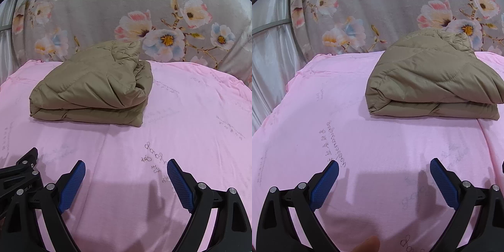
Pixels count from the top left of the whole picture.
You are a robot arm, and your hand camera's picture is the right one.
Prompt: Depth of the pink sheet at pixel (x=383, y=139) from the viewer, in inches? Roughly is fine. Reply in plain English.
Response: The depth of the pink sheet at pixel (x=383, y=139) is 7 in.

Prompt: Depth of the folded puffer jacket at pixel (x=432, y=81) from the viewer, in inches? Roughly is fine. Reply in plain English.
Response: The depth of the folded puffer jacket at pixel (x=432, y=81) is 5 in.

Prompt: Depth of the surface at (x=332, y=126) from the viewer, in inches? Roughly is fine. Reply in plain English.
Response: The depth of the surface at (x=332, y=126) is 9 in.

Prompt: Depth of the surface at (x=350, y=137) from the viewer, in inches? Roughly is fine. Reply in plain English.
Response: The depth of the surface at (x=350, y=137) is 7 in.

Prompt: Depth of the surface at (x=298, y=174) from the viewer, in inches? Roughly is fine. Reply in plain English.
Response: The depth of the surface at (x=298, y=174) is 6 in.

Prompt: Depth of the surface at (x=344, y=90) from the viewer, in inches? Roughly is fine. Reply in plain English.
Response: The depth of the surface at (x=344, y=90) is 13 in.

